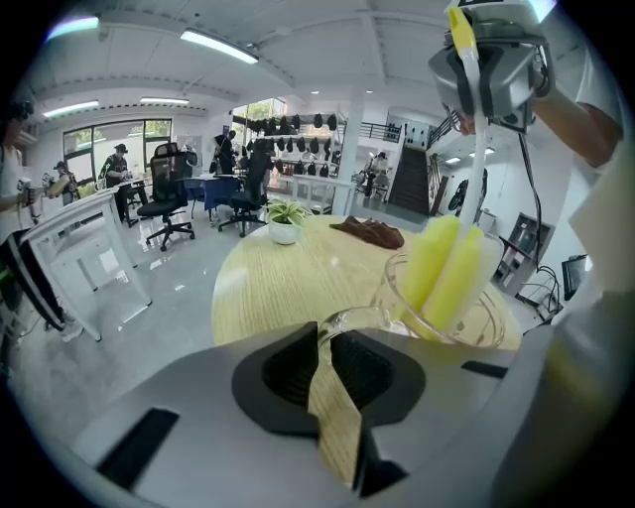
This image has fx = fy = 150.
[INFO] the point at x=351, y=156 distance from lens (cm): 251
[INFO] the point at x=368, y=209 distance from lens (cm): 305
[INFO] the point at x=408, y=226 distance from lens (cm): 286
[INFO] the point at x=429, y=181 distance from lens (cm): 375
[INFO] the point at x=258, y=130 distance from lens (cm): 247
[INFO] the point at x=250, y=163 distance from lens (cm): 140
